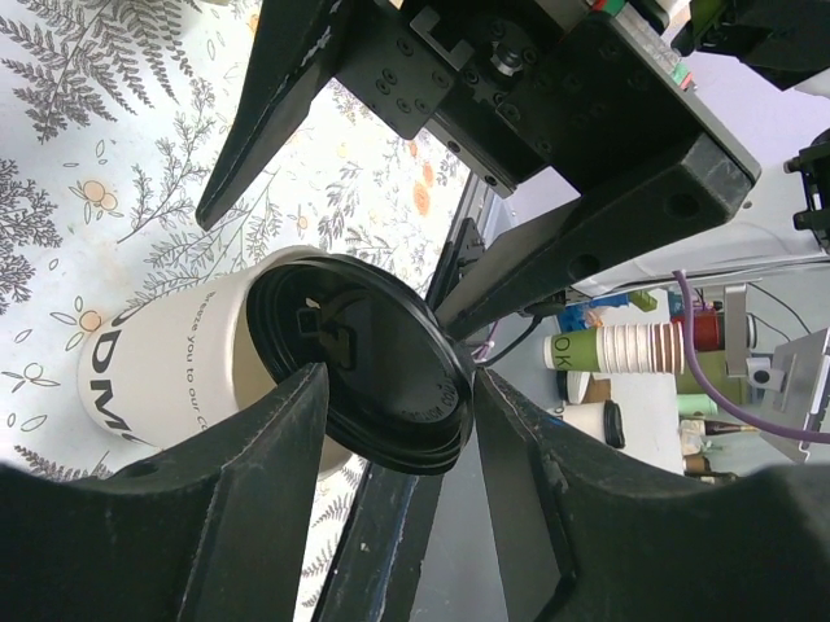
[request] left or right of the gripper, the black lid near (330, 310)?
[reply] Pretty sure it's left.
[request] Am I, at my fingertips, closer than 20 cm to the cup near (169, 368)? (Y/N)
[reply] Y
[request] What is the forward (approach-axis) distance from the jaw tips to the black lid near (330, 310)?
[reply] The black lid near (330, 310) is 2.7 cm ahead.
